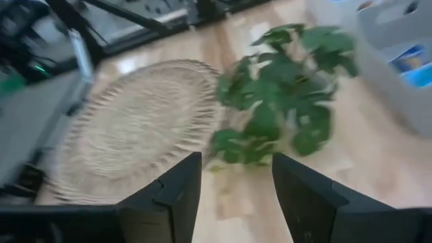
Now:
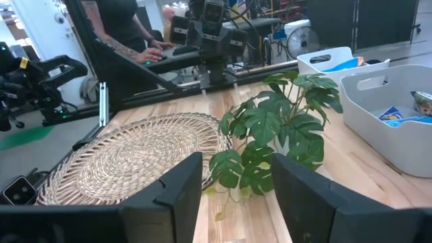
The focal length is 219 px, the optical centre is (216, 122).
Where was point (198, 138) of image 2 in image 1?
[194, 95]
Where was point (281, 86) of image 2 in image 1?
[284, 45]
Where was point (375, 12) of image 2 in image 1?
out of view
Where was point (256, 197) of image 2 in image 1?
[261, 167]
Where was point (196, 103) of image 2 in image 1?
[185, 45]
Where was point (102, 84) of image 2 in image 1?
[72, 32]
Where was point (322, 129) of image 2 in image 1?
[331, 99]
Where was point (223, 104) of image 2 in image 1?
[216, 43]
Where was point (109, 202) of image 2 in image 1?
[118, 180]
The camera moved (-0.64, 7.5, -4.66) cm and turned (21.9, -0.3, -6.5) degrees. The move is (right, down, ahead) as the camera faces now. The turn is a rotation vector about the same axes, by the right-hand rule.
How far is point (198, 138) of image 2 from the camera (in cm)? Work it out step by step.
Same point in image 1: (194, 95)
Lens distortion: small
With the camera's turn undone = (194, 95) rotated by (-21.9, 0.3, 6.5) degrees = (193, 178)
Disparity in y = 178 - 138 = 40 px
Pixels from centre = 178 - 122 = 56 px
Depth = (focal length × move down - pixels from centre × move ahead) / disparity = (219 × 7.5 - 56 × (-4.66)) / 40 = (1642.5 - (-260.96)) / 40 = 1903.46 / 40 = 47.6 cm
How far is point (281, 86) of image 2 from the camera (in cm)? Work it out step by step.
Same point in image 1: (284, 45)
Lens distortion: small
With the camera's turn undone = (284, 45) rotated by (-21.9, 0.3, 6.5) degrees = (285, 139)
Disparity in y = 139 - 86 = 53 px
Pixels from centre = 139 - 122 = 17 px
Depth = (focal length × move down - pixels from centre × move ahead) / disparity = (219 × 7.5 - 17 × (-4.66)) / 53 = (1642.5 - (-79.22)) / 53 = 1721.72 / 53 = 32.5 cm
